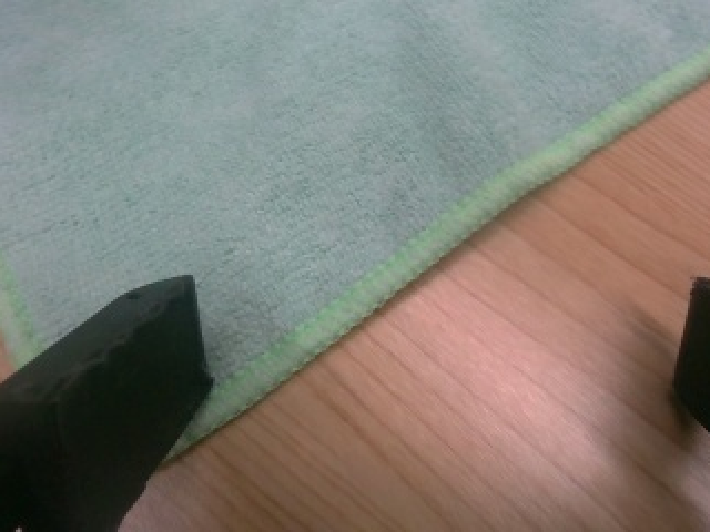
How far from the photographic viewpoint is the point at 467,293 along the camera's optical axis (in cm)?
10.1

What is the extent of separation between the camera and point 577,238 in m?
0.104

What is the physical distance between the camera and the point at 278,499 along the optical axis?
0.089 meters

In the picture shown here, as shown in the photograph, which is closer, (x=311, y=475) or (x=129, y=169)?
(x=311, y=475)

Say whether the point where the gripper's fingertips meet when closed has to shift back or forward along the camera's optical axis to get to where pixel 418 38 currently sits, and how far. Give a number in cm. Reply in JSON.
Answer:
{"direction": "forward", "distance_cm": 1.8}

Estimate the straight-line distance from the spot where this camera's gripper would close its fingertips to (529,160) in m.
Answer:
0.040

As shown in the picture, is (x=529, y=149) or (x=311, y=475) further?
(x=529, y=149)

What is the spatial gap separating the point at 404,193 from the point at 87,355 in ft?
0.238

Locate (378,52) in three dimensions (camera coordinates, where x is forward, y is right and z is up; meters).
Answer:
(0.128, 0.006, 0.057)

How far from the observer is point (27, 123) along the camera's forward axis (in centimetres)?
12.9

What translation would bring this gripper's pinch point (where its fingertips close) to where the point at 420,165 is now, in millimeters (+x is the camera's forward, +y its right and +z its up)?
(4, -3, 31)

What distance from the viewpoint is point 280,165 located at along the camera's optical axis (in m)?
0.118

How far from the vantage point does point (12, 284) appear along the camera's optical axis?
111 millimetres

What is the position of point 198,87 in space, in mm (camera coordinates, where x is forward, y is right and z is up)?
(129, -40, 46)

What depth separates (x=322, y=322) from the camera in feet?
0.333

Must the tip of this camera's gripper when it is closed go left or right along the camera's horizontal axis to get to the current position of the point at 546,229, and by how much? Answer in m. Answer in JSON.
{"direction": "right", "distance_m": 0.025}

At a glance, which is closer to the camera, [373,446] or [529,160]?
[373,446]

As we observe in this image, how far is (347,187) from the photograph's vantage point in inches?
4.49

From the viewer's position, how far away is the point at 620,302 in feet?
0.321

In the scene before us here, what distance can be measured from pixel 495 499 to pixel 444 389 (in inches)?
0.85

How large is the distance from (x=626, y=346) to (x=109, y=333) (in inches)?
3.64

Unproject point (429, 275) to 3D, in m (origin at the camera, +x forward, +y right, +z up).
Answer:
(0.104, 0.016, -0.002)

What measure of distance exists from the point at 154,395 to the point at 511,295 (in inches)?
2.73

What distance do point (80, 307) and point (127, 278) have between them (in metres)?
0.011

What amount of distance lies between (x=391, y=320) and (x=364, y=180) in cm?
3.5
